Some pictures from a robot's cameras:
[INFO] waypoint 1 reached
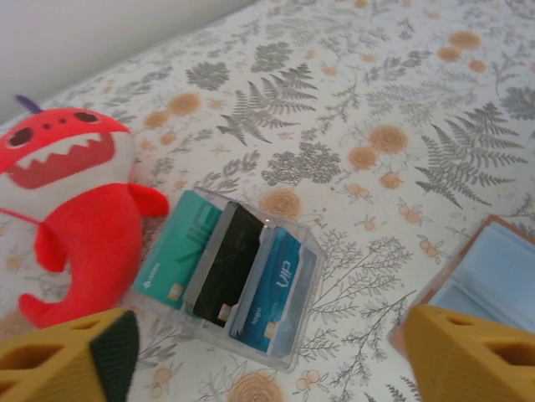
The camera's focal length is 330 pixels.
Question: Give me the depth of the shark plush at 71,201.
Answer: Its depth is about 10.5 in.

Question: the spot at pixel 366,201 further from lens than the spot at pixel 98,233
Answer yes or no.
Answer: yes

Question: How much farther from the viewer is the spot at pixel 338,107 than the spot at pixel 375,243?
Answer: Something like 3.6 in.

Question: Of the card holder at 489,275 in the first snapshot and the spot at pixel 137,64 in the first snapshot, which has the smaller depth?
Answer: The card holder at 489,275 in the first snapshot is closer to the camera.

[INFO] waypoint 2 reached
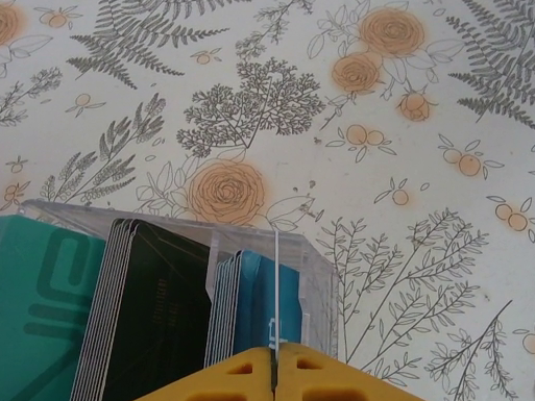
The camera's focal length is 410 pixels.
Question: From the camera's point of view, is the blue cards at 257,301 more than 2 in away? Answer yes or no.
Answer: yes

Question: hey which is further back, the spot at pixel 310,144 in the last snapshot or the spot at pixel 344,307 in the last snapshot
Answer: That's the spot at pixel 310,144 in the last snapshot.

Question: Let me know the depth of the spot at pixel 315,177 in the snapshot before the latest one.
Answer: Close to 13.6 in.

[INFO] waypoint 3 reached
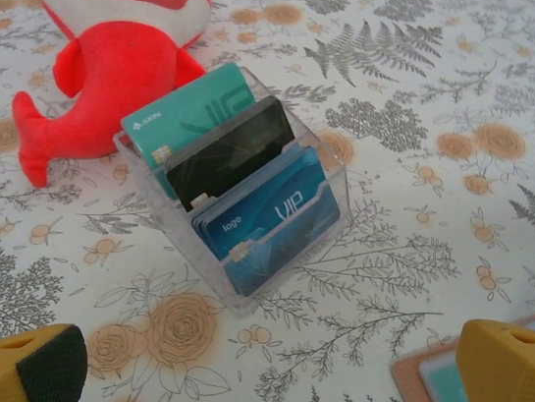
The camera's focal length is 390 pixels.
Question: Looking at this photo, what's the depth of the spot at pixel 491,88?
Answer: Roughly 14.2 in from the viewpoint.

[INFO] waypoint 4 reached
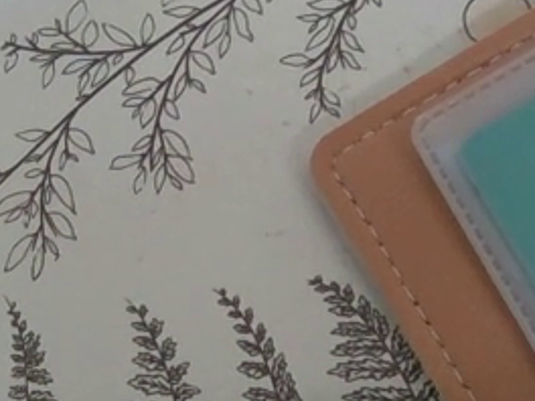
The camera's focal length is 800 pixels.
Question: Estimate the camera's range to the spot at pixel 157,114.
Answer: Roughly 4.5 in.

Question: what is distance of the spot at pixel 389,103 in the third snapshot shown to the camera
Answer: The depth is 13.5 in.

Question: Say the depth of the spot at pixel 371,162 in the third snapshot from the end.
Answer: Estimated at 8.6 in.

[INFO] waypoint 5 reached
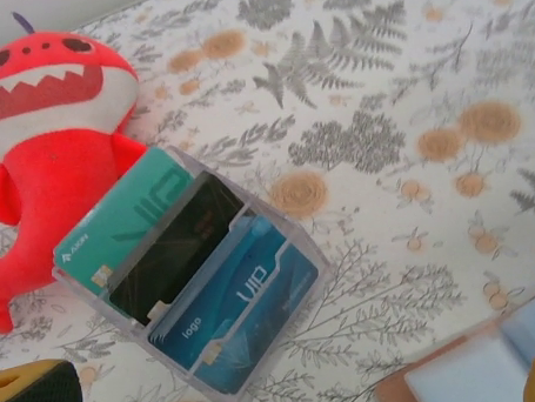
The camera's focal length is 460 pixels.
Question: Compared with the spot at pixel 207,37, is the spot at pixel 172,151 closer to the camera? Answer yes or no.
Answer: yes

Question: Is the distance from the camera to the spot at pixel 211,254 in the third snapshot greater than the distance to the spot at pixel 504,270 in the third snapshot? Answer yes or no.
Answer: no

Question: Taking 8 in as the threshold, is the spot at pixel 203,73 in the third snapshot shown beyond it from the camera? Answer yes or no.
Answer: yes

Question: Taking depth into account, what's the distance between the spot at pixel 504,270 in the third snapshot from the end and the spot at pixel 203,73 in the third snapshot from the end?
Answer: Approximately 10.7 in.

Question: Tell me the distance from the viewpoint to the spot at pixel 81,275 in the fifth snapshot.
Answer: 10.3 in from the camera.

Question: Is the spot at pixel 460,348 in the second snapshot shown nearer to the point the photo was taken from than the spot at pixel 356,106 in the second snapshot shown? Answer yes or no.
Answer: yes

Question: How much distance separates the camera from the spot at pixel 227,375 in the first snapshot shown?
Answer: The spot at pixel 227,375 in the first snapshot shown sits about 10.2 in away.

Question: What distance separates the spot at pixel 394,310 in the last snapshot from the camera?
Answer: About 10.6 in from the camera.

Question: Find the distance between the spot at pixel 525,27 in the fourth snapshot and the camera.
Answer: That's 4.4 in.

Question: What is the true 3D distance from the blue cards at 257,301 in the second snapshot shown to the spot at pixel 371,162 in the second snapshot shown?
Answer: My estimate is 4.3 in.

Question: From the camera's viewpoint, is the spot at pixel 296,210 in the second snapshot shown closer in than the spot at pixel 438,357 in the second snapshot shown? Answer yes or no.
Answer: no

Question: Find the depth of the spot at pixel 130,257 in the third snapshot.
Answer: Close to 10.0 in.

